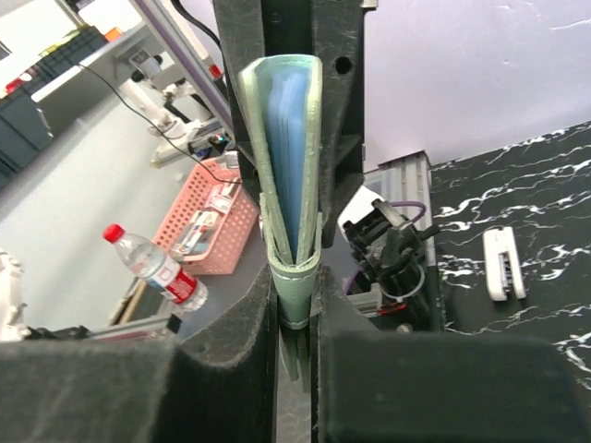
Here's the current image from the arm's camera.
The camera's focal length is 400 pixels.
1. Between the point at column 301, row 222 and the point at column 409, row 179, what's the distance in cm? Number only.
66.9
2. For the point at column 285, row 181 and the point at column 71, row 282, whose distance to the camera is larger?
point at column 71, row 282
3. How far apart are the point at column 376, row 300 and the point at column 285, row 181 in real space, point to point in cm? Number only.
51.0
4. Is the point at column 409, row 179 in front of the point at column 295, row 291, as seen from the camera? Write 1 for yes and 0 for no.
0
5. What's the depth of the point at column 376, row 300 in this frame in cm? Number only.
58.0
